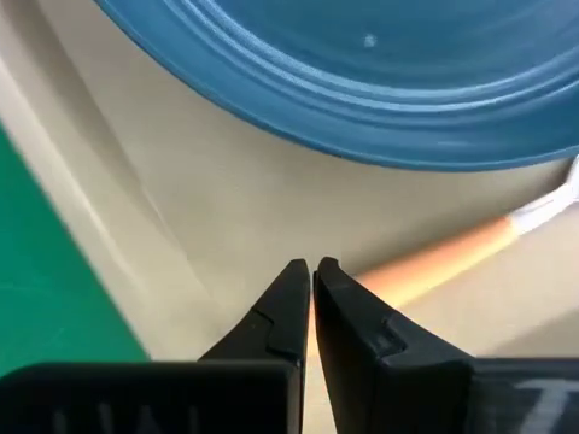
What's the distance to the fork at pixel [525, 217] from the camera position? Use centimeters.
16.0 centimeters or so.
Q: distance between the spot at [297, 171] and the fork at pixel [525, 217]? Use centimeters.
~9.4 centimeters
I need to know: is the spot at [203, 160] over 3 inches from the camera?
Yes.
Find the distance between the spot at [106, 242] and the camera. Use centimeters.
Estimated at 13.4 centimeters.
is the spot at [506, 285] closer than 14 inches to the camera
Yes.
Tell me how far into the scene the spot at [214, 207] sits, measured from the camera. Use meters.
Roughly 0.161 meters.
